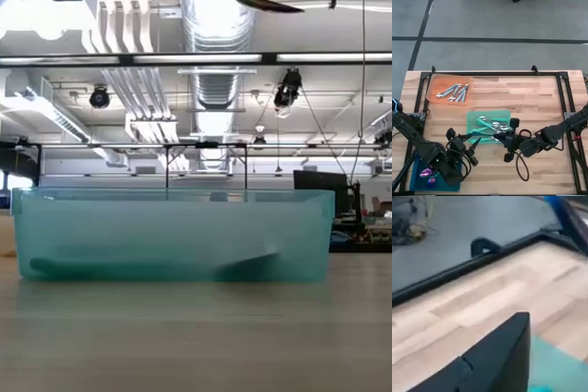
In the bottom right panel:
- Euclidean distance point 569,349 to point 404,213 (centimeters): 332
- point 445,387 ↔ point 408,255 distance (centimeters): 282
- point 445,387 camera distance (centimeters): 6
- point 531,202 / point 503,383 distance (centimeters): 381
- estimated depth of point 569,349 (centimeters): 49
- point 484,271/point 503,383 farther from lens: point 484,271
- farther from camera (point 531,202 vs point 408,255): point 531,202
